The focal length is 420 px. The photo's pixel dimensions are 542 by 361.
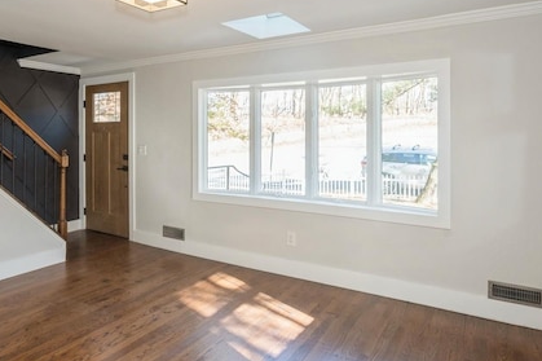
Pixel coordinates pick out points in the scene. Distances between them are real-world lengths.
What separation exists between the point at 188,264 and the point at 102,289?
1015 mm

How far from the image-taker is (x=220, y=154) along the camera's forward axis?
4786 millimetres

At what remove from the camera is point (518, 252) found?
11.1ft

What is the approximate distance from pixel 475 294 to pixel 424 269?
1.27 ft

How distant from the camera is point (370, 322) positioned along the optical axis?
11.0 feet

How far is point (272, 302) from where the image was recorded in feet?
12.0

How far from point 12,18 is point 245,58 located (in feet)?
7.27

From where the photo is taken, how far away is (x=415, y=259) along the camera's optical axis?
373 centimetres

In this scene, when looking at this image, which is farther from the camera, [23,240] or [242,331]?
[23,240]

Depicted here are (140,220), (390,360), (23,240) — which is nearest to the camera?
(390,360)

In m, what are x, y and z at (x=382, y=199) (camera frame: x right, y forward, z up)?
(0.99, 3.94, -0.17)

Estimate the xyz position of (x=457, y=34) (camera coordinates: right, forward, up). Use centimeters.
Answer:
(147, 342, 117)

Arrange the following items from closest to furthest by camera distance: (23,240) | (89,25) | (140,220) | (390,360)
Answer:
(390,360), (89,25), (23,240), (140,220)

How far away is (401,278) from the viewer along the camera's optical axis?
150 inches

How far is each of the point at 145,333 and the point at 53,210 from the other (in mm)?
3284

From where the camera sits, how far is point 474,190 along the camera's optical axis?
3468 mm

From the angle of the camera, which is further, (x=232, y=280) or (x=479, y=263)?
(x=232, y=280)

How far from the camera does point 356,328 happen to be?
3252mm

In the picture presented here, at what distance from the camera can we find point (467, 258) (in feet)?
11.6

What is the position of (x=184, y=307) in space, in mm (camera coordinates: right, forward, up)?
(-724, 3461, -1038)

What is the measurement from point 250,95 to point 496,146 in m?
2.33

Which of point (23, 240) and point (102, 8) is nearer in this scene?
point (102, 8)

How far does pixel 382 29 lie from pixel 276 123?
1.38m
